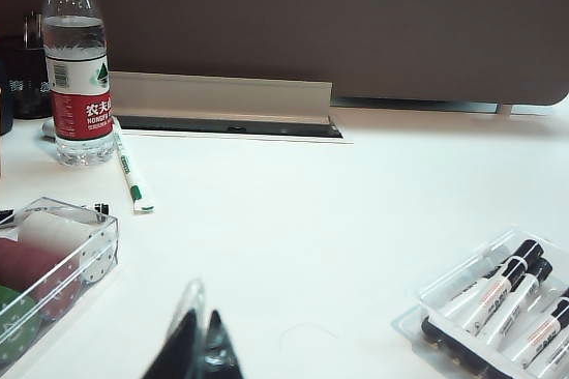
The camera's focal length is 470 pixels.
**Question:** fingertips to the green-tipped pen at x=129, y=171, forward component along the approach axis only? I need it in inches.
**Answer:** 14.4 in more.

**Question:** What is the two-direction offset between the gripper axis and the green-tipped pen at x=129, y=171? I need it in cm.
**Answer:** The gripper should go 12.2 cm left and 19.8 cm down.

